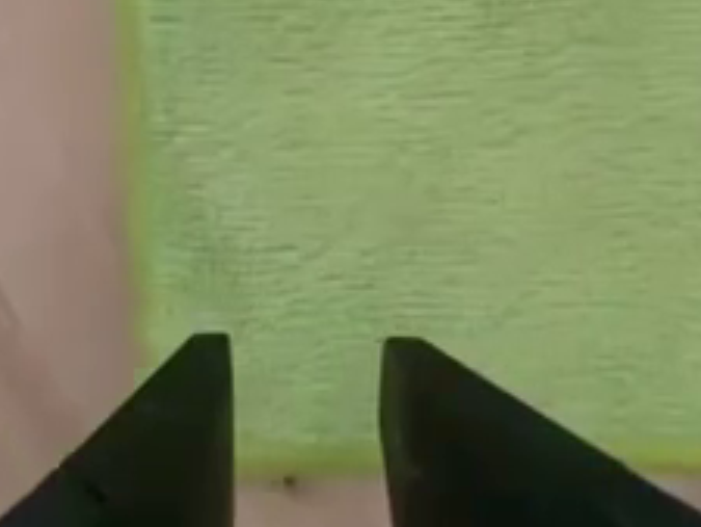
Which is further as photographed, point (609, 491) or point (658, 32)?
point (658, 32)

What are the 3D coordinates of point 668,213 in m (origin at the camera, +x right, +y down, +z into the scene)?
(0.058, -0.010, 0.196)

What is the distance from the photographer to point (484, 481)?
0.253 feet

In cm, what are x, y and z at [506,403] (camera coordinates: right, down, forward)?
(1.3, 1.2, 8.9)

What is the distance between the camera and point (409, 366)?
0.10 metres

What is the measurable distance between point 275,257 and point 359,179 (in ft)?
0.07

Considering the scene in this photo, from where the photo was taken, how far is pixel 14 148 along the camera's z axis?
19.2 centimetres

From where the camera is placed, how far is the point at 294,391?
19.6cm

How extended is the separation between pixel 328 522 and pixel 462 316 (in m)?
0.05

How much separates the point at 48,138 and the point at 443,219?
0.256ft

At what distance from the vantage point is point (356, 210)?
0.20 meters

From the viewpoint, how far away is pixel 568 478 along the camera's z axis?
7.6 centimetres

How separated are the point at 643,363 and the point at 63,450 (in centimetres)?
11.1

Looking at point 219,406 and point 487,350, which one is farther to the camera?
point 487,350

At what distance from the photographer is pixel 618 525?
0.07 meters

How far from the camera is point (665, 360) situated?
0.639 feet

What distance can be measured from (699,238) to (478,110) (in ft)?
0.15

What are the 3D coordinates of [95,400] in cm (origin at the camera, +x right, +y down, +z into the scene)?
(-5.0, 2.7, 19.5)

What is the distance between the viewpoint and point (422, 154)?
0.20m

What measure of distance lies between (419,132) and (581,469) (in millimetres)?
124
